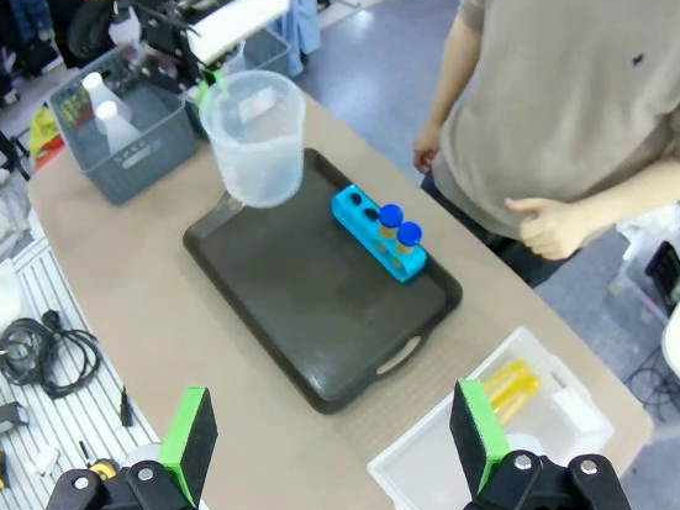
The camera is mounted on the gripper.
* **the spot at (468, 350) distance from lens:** 64.8 centimeters
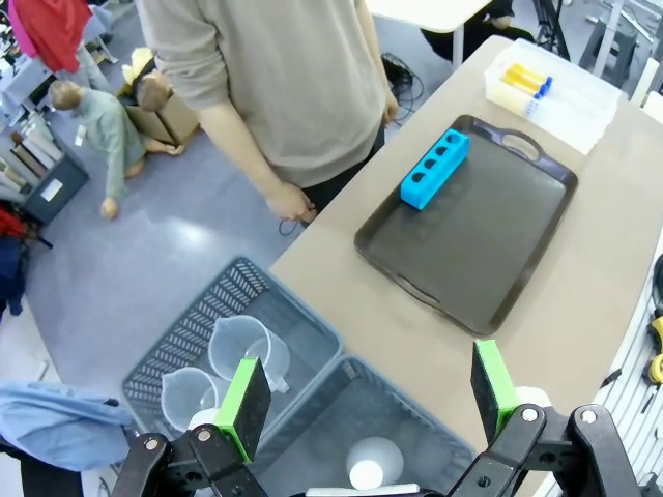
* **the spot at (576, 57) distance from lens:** 202.6 centimeters
